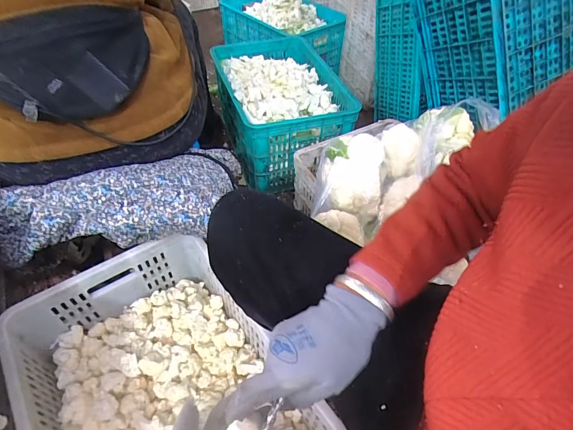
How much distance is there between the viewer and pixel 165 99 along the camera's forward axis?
0.640 meters

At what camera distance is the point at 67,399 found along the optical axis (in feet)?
1.962

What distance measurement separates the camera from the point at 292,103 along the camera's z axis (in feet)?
3.438

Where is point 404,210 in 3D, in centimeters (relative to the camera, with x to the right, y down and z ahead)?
(12.3, -0.5, 37.0)

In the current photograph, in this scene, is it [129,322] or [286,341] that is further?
[129,322]

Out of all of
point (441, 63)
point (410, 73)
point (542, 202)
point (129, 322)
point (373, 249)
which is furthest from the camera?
point (410, 73)

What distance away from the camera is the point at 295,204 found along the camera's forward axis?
1025mm

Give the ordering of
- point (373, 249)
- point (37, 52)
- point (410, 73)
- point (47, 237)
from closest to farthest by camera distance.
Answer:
point (373, 249) < point (37, 52) < point (47, 237) < point (410, 73)

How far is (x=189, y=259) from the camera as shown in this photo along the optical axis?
0.784 meters

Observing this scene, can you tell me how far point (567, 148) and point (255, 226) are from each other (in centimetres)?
32.4

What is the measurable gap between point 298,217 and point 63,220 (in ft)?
1.380

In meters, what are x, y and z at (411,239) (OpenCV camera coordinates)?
(0.120, 0.024, 0.340)

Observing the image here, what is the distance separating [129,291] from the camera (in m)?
0.738

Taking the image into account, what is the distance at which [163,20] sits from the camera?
2.304ft

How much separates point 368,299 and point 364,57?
4.480ft

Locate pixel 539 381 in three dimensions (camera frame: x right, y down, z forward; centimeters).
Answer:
(13.2, 8.7, 18.4)

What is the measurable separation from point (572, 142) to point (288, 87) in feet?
3.208

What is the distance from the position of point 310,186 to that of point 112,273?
17.99 inches

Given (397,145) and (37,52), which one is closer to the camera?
(37,52)

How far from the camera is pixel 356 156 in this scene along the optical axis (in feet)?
2.316

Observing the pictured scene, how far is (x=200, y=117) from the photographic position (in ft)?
2.430

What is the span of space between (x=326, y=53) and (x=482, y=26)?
0.892m

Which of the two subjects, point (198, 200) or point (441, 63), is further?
point (441, 63)
